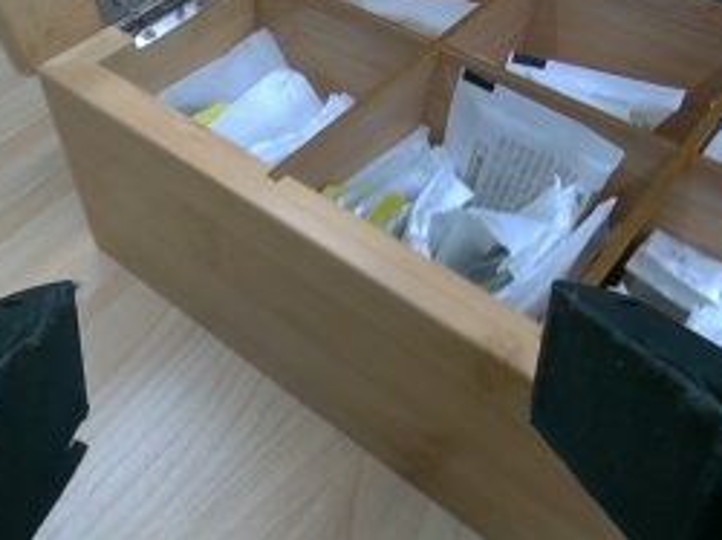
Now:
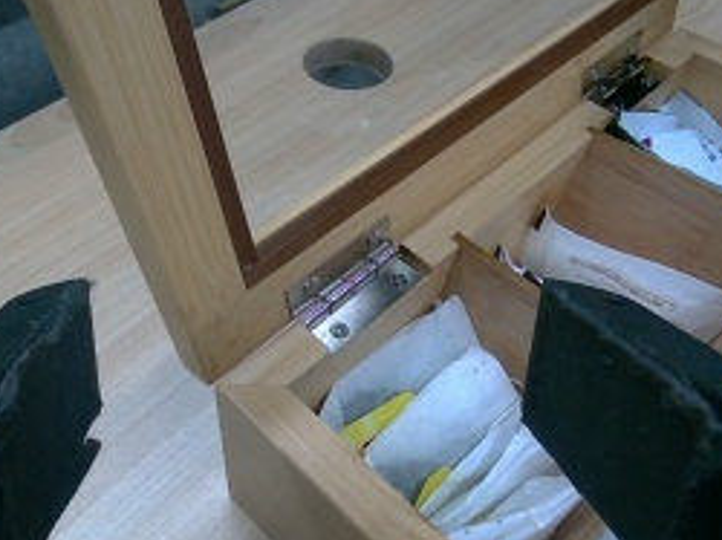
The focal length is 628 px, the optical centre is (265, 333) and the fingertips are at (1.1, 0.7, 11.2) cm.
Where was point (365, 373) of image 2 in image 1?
[186, 91]
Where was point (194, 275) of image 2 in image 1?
out of view
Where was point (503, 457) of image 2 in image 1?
[303, 135]
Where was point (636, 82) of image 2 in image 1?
out of view
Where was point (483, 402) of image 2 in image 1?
[293, 110]
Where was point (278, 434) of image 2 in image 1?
[92, 93]
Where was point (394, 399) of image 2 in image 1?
[211, 108]
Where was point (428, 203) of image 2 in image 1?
out of view
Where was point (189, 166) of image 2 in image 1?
out of view
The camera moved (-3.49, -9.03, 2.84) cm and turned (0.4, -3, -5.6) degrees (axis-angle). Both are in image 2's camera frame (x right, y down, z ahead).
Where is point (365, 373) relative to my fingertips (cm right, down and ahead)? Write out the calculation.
In image 1: (186, 91)
Lens distortion: small
Corrected for the turn = (186, 91) rotated by (-0.4, 3, 5.6) degrees = (243, 92)
Parallax in y = 92 - 373 = -281 px
Pixels from centre = 92 - 333 = -241 px
Depth = (focal length · move down - pixels from centre · move ahead) / parallax = (628 · (-9.03) - (-241) · 2.84) / (-281) = (-5670.84 - (-684.44)) / (-281) = -4986.4 / (-281) = 17.7 cm
Right of the camera = (x - centre x) · depth / focal length = (365 - 265) · 17.7 / 628 = 2.8 cm
Down from the camera = (y - centre y) · depth / focal length = (373 - 333) · 17.7 / 628 = 1.1 cm
From the fingertips = (right, down, depth) - fingertips = (2.8, 1.1, 17.7) - (1.1, 0.7, 11.2) = (1.7, 0.4, 6.5) cm
If I closed now, would that point be between the fingertips? no
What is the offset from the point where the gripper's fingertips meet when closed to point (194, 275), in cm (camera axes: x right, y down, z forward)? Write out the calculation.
In image 1: out of view, so can't triangulate
Estimated depth ≈ 13.4 cm
Right of the camera = (x - centre x) · depth / focal length = (194 - 265) · 13.4 / 628 = -1.5 cm
Down from the camera = (y - centre y) · depth / focal length = (275 - 333) · 13.4 / 628 = -1.2 cm
From the fingertips = (right, down, depth) - fingertips = (-1.5, -1.2, 13.4) - (1.1, 0.7, 11.2) = (-2.6, -1.9, 2.2) cm
If I closed now, would that point be between the fingertips? no
